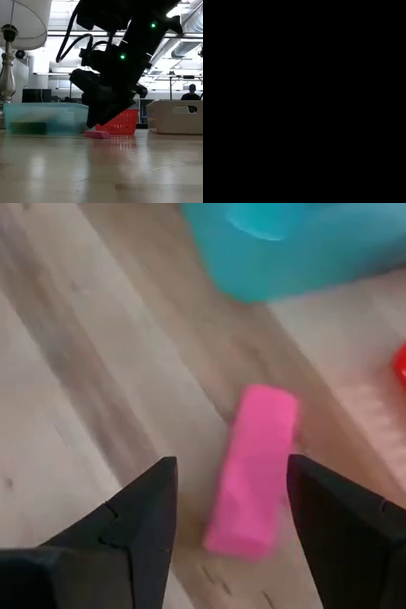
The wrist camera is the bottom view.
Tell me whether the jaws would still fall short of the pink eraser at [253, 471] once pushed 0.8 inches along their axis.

no

